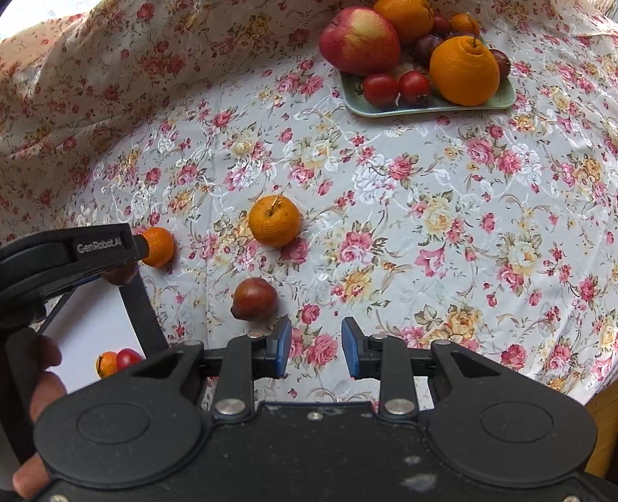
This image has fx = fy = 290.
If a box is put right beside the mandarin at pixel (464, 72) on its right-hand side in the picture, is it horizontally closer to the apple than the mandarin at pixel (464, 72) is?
no
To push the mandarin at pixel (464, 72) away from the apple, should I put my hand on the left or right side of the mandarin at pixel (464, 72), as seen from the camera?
left
